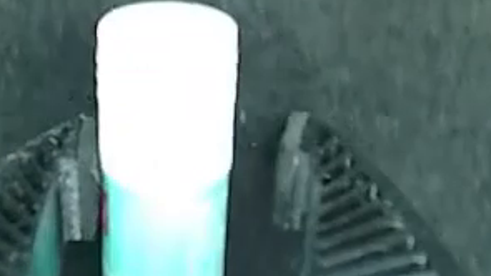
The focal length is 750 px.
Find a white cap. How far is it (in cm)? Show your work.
Location: (168, 73)
Edges: (97, 99), (235, 99)
Size in pixels = 235 - 97 = 138 px
Actual size ~ 2.1 cm
Depth = focal length * actual size / size in pixels = 750 * 2.1 / 138 = 11.4 cm
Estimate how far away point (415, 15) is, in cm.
12.2
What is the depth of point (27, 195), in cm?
11.2
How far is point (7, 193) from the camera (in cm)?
11.2
